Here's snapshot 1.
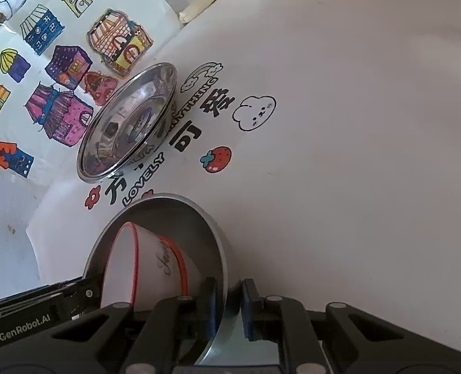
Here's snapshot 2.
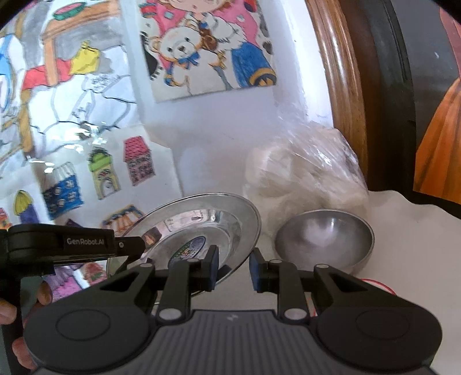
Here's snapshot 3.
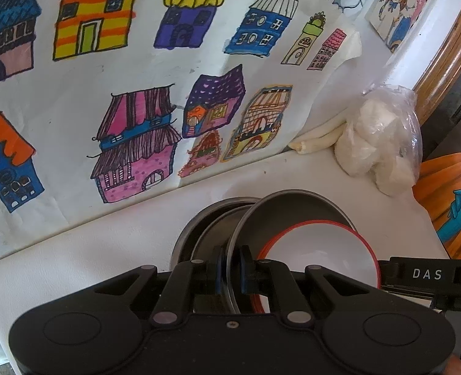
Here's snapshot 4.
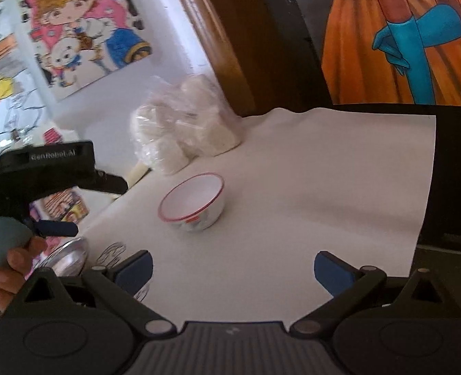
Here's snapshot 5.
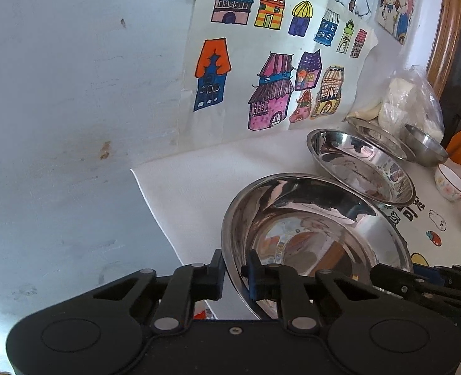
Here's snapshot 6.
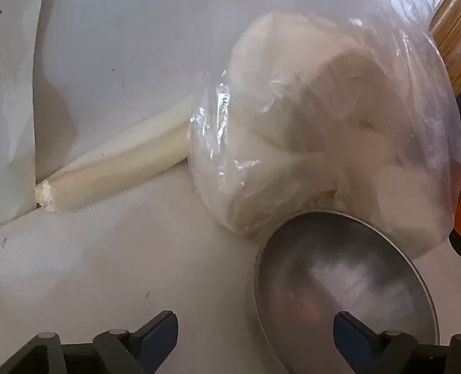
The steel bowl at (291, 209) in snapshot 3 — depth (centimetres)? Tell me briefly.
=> About 17.5 centimetres.
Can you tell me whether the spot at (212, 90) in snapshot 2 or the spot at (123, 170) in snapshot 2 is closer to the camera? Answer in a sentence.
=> The nearer one is the spot at (123, 170) in snapshot 2.
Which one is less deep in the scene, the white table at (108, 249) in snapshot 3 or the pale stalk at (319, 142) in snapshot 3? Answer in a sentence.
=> That would be the white table.
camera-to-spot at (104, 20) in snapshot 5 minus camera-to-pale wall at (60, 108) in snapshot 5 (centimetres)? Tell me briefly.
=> Looks like -2.3 centimetres.
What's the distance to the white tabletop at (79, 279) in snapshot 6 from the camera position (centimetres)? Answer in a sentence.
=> It's about 16.0 centimetres away.
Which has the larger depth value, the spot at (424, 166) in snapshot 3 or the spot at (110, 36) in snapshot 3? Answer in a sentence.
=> The spot at (424, 166) in snapshot 3 is farther.
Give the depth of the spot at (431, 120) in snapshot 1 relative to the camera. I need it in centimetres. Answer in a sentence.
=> I'd say 16.2 centimetres.
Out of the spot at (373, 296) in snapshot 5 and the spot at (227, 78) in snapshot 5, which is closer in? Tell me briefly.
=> Should be the spot at (373, 296) in snapshot 5.
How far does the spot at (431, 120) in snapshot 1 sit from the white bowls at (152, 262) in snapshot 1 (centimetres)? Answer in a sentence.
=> It's about 19.6 centimetres.
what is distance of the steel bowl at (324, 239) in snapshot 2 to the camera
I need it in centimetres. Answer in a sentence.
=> The depth is 26.2 centimetres.
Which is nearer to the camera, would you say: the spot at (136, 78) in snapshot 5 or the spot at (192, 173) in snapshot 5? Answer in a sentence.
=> That would be the spot at (136, 78) in snapshot 5.
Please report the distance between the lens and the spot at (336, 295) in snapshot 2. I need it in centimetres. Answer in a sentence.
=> I'd say 6.1 centimetres.
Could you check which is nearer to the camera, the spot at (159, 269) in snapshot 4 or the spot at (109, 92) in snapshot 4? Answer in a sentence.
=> That's the spot at (159, 269) in snapshot 4.
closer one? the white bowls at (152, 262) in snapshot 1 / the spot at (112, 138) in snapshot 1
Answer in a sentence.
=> The white bowls at (152, 262) in snapshot 1 is closer.
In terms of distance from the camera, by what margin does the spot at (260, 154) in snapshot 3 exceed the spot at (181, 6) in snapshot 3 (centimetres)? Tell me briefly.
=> 20.6 centimetres behind.
